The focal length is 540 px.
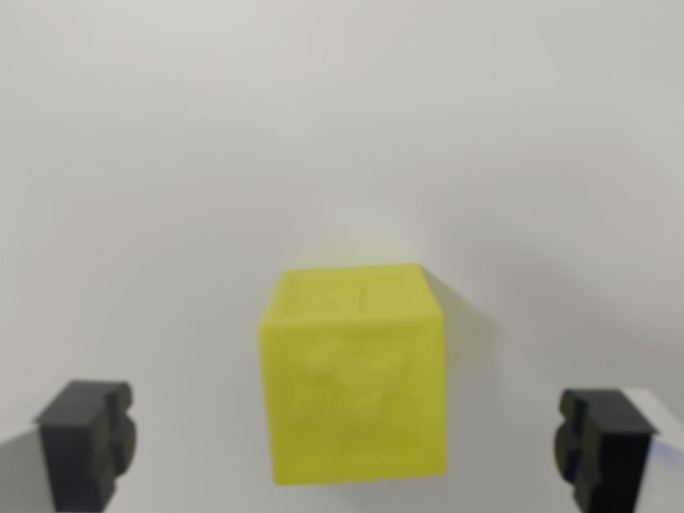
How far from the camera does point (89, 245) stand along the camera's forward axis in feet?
0.65

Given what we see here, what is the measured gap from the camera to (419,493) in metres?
0.23

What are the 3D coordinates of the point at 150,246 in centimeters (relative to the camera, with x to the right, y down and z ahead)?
(-7.3, -0.4, 19.8)

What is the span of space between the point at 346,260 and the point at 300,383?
0.196 ft

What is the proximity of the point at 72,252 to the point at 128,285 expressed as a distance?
0.075 feet

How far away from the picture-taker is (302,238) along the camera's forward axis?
0.20 m

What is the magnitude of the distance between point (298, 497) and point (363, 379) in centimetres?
10.1

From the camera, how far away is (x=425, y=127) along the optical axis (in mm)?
187

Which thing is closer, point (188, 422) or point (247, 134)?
point (247, 134)

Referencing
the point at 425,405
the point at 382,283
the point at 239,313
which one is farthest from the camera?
the point at 239,313

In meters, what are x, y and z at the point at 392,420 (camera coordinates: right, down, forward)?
(0.012, 0.047, 0.156)

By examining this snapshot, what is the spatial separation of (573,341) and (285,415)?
0.12 metres

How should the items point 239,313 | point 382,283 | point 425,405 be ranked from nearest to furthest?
point 425,405
point 382,283
point 239,313

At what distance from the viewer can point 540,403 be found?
214 mm

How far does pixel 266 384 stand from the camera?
0.501 ft

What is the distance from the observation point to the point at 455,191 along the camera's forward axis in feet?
0.63

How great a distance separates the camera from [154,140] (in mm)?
188

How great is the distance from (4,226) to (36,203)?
0.050ft

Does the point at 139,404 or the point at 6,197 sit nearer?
the point at 6,197

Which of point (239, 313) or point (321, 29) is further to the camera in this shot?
point (239, 313)

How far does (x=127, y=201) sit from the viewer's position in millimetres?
193

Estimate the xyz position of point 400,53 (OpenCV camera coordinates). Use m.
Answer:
(0.016, -0.068, 0.181)

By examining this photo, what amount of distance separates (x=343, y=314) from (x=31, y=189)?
4.88 inches
